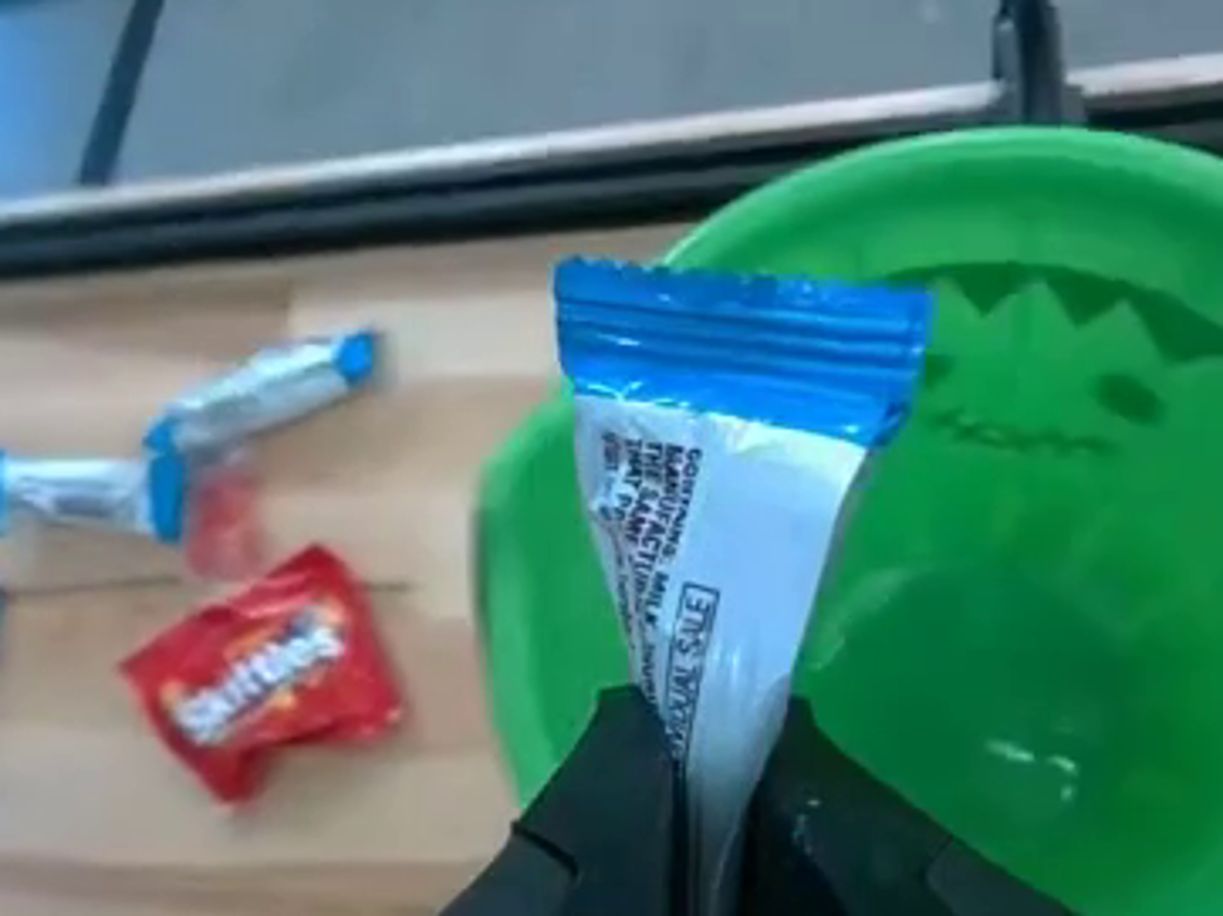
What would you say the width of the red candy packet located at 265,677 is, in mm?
76 mm
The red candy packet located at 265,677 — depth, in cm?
35.1 cm
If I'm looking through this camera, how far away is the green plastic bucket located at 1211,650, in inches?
10.2 in
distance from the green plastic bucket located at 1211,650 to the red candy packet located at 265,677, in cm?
27.0 cm
